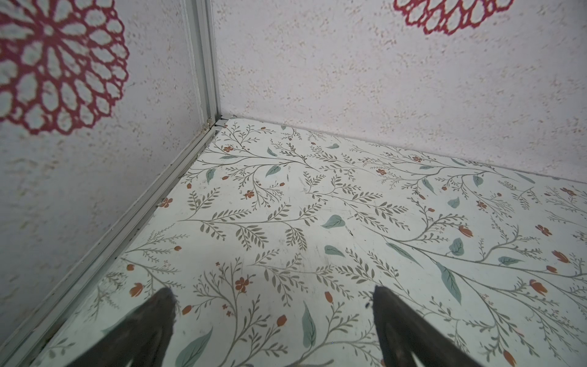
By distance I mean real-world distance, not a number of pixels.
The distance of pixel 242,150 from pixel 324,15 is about 24.4 centimetres.
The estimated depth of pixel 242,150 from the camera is 35.0 centimetres.
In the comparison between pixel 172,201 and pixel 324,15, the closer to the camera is pixel 172,201.
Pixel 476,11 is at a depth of 29.3 centimetres.
